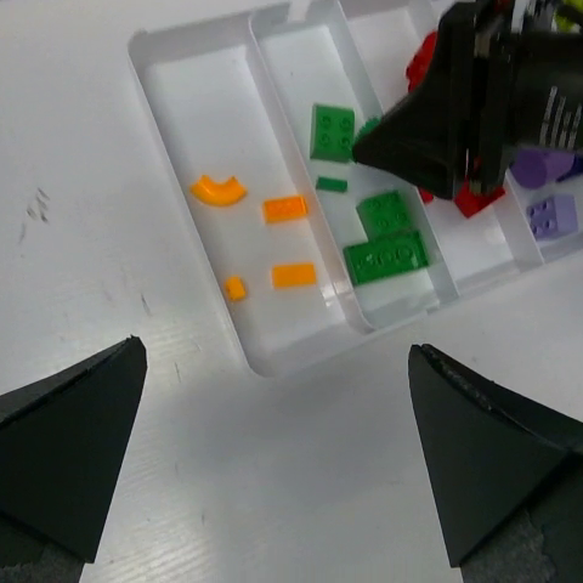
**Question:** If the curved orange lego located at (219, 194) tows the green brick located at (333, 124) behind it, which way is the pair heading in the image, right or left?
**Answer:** Left.

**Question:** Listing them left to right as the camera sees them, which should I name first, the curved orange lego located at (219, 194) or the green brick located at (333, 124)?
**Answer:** The curved orange lego.

